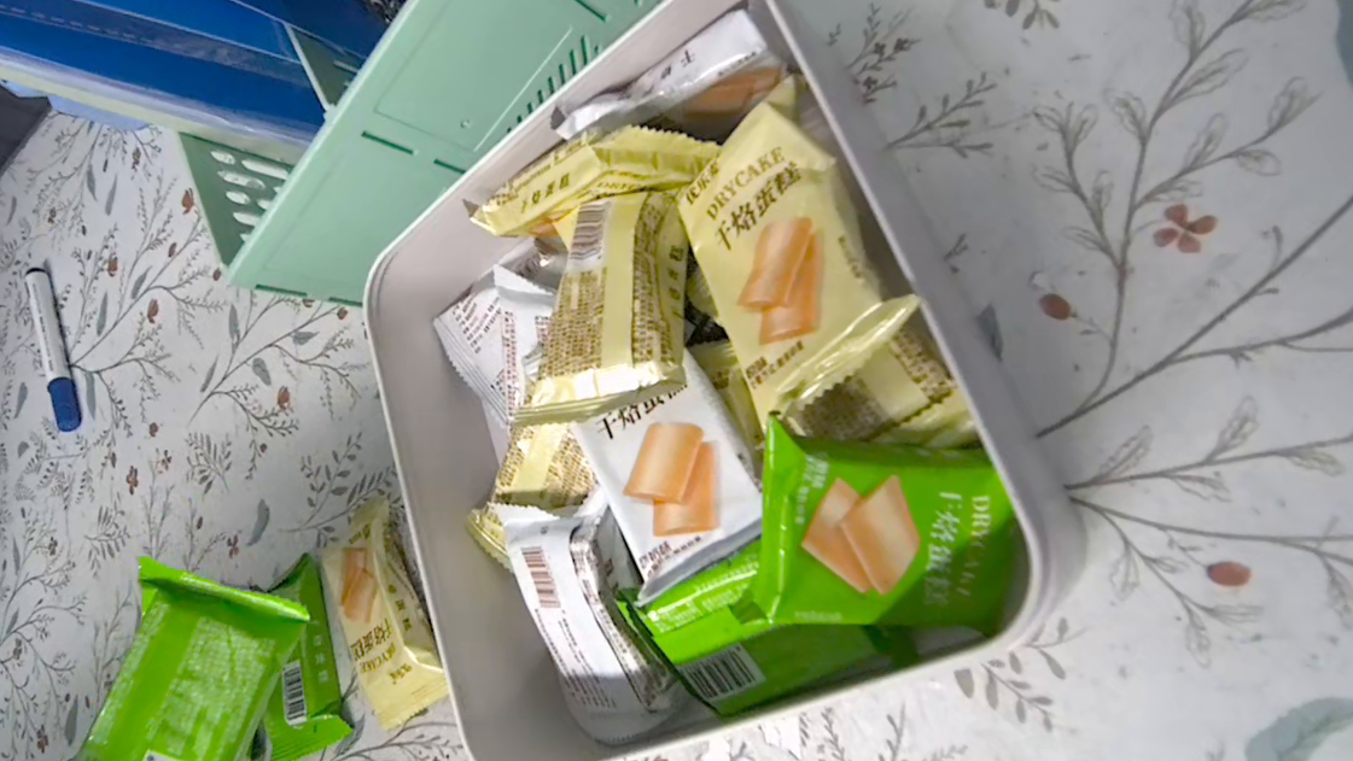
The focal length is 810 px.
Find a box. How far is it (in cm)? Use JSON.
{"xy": [529, 747], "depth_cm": 27.1}
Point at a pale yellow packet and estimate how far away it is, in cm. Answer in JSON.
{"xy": [634, 159], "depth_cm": 24.9}
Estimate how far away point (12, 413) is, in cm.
69.8
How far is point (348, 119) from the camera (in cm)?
29.1
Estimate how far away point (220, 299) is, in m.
0.506
